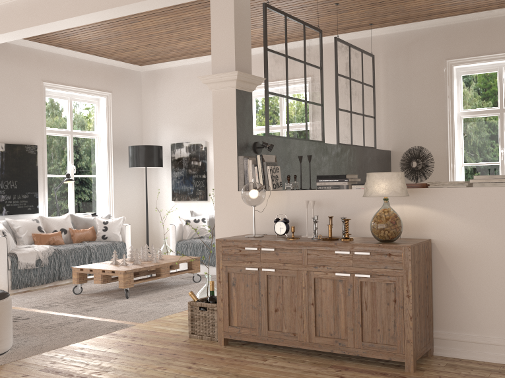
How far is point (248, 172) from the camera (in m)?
4.597
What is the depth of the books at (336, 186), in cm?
424.3
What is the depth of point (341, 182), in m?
4.229
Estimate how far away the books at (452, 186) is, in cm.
384.2
